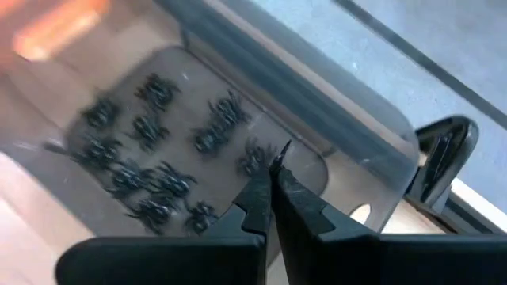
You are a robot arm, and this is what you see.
What width must the gripper clear to close on the small black toy spider at (101, 115)? Tell me briefly. -> About 0.9 in across.
distance from camera to the small black toy spider at (101, 115)? Tell me briefly. -> Around 7.6 in.
